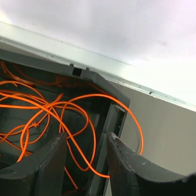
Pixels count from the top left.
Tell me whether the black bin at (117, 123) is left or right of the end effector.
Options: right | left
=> right
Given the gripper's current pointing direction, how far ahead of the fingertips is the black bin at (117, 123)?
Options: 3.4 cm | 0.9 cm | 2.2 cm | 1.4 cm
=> 3.4 cm
